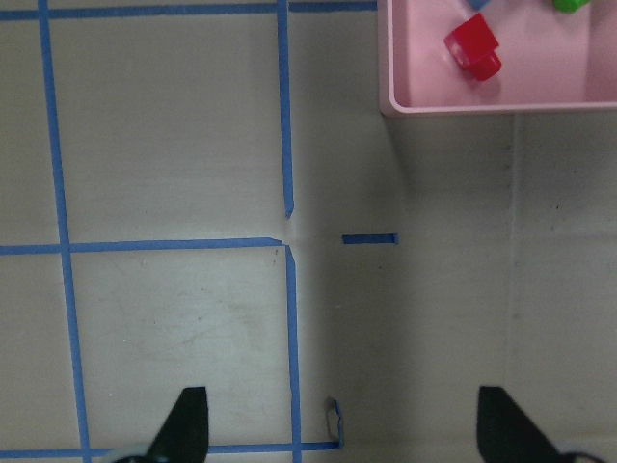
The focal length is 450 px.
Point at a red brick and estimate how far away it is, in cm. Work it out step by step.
Location: (471, 45)
Edge pixels: (460, 25), (493, 75)
Apparent size = √((493 − 460)² + (75 − 25)²) = 60 px
Physical size ≈ 5.9 cm
Distance from the camera = focal length × physical size ÷ apparent size = 450 × 5.9 ÷ 60 = 44.2 cm
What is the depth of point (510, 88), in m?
0.458
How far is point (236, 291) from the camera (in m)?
0.485
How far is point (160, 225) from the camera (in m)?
0.475
